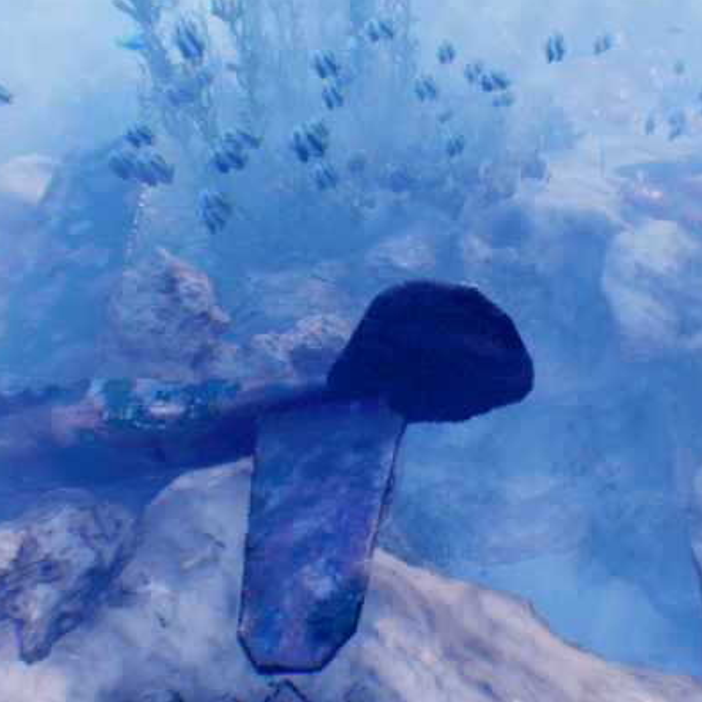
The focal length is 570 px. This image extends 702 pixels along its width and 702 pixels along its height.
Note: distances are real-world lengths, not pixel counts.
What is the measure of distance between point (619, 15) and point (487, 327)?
996 inches

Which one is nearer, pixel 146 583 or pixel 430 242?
pixel 146 583

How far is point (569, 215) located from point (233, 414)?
9.65 m

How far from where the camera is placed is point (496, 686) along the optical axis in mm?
4958

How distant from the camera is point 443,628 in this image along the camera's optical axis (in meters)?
5.43

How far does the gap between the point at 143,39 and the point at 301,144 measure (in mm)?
4888

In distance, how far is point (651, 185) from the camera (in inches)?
572

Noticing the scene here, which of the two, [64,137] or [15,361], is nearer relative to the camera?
[15,361]

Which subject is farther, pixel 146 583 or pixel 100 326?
pixel 100 326

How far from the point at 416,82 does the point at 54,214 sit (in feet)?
24.2

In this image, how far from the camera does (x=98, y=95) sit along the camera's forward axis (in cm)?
2622

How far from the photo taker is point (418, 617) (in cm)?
552

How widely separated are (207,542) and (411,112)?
13934 millimetres

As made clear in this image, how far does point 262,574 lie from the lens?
4852 millimetres

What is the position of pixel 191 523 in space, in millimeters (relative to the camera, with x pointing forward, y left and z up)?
(7027, 1742, -1921)

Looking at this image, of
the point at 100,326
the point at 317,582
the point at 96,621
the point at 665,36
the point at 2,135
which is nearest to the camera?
the point at 317,582

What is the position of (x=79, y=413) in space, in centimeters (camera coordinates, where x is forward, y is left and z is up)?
(686, 290, -64)

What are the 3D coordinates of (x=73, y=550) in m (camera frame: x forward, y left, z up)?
(6.52, 2.75, -1.99)

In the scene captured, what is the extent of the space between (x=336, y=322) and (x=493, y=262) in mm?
5446

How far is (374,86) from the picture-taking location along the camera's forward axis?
18.1 m

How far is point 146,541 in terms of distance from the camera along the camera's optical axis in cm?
704

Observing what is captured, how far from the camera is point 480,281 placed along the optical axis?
502 inches

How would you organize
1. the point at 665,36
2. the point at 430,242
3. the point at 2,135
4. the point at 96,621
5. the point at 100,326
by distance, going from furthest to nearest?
the point at 665,36, the point at 2,135, the point at 430,242, the point at 100,326, the point at 96,621
